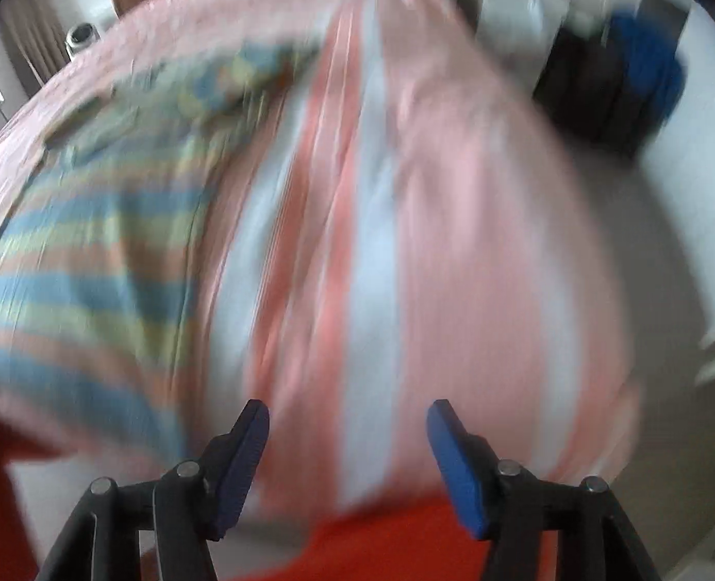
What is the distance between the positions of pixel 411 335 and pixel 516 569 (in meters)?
0.176

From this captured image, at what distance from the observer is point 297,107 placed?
280 millimetres

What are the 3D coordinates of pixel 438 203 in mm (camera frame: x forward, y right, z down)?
(248, 66, -72)

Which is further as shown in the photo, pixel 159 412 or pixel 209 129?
pixel 209 129

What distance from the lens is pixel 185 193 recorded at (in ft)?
0.746

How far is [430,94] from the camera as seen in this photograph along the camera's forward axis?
1.019ft

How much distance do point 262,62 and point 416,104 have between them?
0.208 metres

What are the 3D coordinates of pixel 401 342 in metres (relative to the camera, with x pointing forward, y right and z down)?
(0.211, 0.030, 0.035)

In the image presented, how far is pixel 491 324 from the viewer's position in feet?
0.726

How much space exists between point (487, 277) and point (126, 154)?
383 millimetres

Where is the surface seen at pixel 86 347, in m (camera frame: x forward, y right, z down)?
(0.173, -0.206, 0.037)

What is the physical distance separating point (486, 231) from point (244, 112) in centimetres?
26.3

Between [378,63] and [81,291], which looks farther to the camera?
[378,63]

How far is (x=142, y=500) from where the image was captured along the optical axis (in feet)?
0.187

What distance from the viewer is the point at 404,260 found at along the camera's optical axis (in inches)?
9.02

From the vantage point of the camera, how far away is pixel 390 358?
20.7 centimetres

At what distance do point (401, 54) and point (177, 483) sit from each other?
48.3 cm

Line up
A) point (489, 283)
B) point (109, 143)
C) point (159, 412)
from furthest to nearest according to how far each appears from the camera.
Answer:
point (109, 143)
point (489, 283)
point (159, 412)

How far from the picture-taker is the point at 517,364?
0.695ft

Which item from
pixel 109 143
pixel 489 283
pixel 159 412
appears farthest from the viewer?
pixel 109 143

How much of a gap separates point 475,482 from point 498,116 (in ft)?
1.294

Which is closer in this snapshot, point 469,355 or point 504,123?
point 469,355

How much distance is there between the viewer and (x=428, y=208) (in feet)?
0.803
